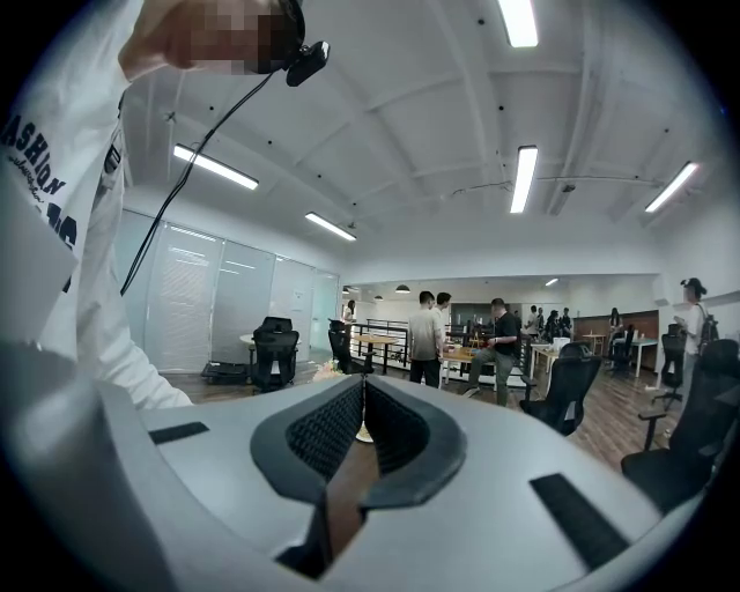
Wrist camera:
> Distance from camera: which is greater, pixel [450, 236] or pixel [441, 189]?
pixel [450, 236]
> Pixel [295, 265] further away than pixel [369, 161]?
Yes.
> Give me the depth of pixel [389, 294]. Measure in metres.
6.23
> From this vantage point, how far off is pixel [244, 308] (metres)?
2.80
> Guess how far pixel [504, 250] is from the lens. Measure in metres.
2.80
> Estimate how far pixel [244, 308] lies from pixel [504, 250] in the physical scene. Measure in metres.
4.99
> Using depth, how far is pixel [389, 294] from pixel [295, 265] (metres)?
3.49
